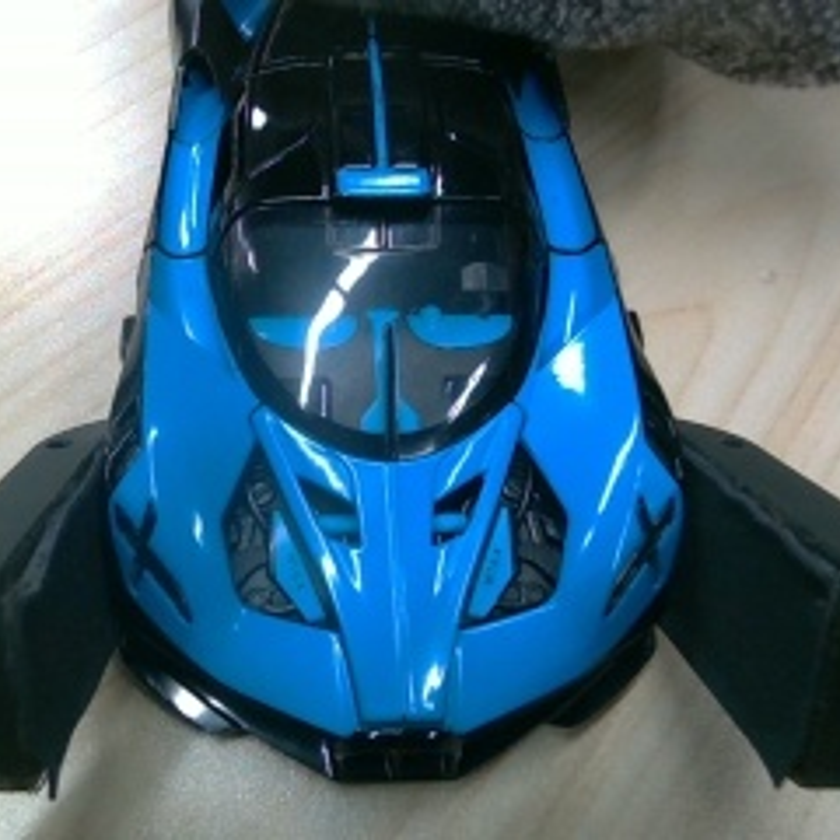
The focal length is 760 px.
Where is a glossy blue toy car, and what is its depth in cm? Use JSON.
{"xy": [390, 460], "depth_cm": 7.7}
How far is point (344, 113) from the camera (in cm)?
8.8
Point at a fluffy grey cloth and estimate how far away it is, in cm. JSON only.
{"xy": [782, 43], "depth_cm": 10.6}
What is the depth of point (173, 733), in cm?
9.6
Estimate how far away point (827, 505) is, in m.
0.07
